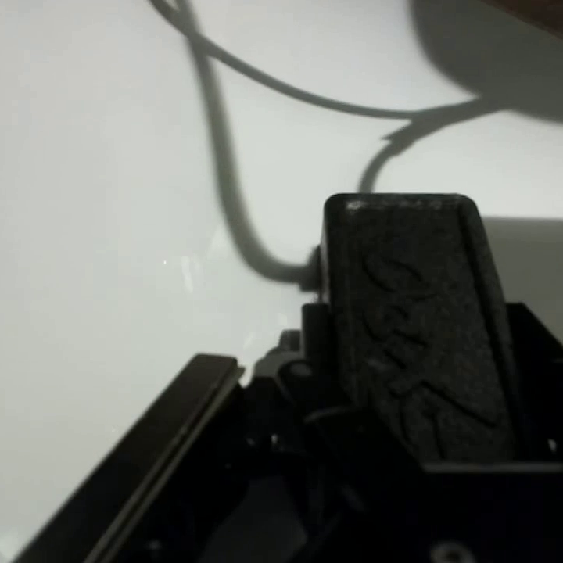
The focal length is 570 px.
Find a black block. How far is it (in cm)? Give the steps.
Pixel: (412, 282)
Opposite edges: (336, 355), (505, 310)
Apparent size = sqrt((505 - 336)^2 + (355 - 310)^2) = 175 px
Real size: about 4.6 cm
Depth = focal length * real size / apparent size = 570 * 4.6 / 175 = 15.0 cm
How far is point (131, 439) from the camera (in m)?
0.099
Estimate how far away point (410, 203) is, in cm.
17.5
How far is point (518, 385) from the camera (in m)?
0.135
